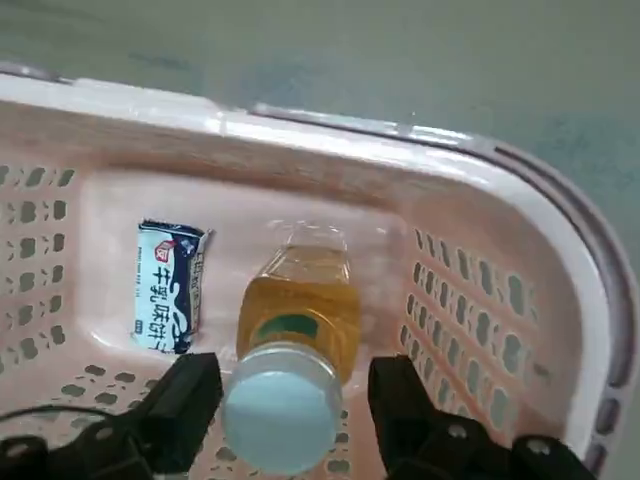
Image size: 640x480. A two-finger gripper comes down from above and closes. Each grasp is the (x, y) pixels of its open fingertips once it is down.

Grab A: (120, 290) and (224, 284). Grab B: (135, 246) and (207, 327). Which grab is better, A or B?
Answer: A

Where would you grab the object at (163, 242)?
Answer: [[118, 281], [226, 290]]

